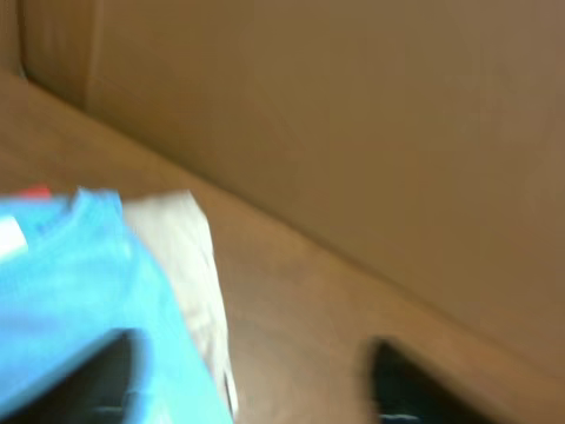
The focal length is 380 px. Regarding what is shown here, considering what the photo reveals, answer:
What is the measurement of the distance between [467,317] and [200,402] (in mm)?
568

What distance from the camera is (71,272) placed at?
27.2 centimetres

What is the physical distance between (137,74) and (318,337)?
1.381 ft

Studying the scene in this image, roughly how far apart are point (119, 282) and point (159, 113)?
273 mm

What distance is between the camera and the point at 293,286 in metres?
0.56

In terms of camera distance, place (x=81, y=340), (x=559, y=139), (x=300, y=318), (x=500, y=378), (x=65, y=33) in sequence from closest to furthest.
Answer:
(x=81, y=340) < (x=559, y=139) < (x=65, y=33) < (x=300, y=318) < (x=500, y=378)

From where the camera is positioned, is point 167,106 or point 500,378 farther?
point 500,378

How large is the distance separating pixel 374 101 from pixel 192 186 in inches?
10.97

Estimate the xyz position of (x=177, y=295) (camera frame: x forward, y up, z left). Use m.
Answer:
(0.358, -0.079, 0.101)

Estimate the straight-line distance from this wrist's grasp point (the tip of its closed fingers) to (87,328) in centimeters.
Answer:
21.4

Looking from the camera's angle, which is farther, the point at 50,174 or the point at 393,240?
the point at 393,240

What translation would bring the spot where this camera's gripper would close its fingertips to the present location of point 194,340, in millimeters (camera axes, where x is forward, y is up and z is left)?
(262, -88, 76)

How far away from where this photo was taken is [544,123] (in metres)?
0.38

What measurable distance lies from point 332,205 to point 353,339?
204mm

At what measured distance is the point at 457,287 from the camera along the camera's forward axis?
0.63 meters

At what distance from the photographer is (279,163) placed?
19.96 inches

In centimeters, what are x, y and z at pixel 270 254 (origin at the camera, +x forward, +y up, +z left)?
(56.6, -6.3, 1.9)

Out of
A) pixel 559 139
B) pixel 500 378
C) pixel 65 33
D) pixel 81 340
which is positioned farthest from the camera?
pixel 500 378

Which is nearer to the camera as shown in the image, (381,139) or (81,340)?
(81,340)

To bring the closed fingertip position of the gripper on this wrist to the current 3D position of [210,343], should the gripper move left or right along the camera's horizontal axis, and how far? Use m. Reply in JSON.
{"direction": "left", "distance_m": 0.063}

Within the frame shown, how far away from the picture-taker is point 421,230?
1.783 ft

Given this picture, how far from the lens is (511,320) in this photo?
2.181ft

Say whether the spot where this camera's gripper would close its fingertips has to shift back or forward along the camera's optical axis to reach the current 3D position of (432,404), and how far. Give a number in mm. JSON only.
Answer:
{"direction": "back", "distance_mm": 32}

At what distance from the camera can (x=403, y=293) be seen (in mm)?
672

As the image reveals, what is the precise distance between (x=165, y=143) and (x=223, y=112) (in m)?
0.11

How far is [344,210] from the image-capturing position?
54.9 cm

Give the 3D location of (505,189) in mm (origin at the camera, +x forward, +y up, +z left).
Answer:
(456, 26, -256)
